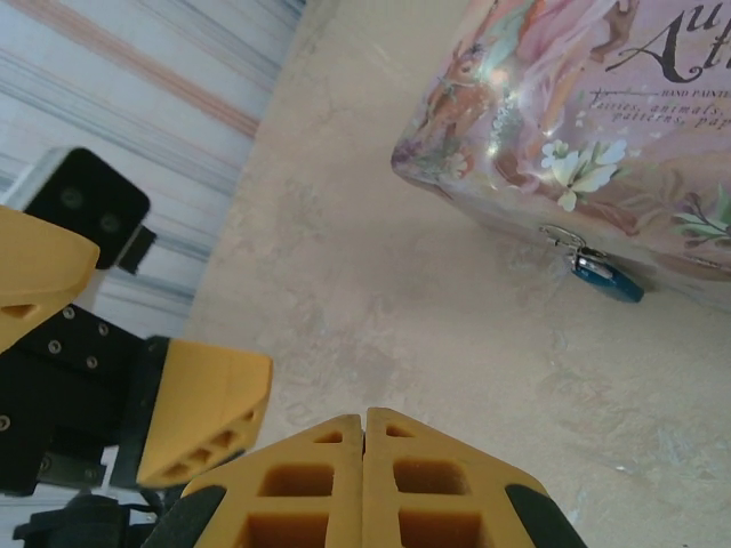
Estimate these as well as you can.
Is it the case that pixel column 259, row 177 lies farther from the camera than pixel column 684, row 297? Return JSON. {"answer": true}
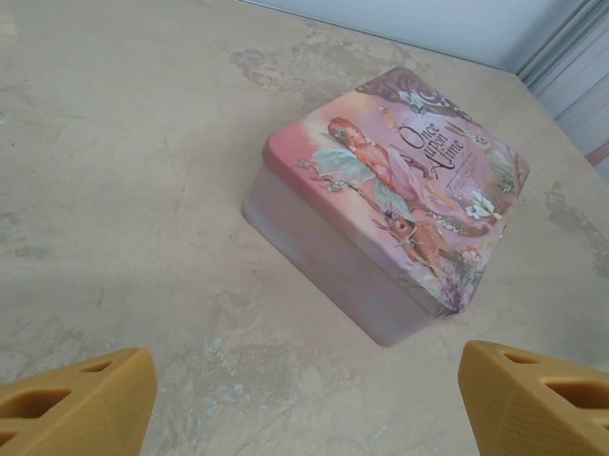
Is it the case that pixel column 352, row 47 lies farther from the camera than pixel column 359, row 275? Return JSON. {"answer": true}
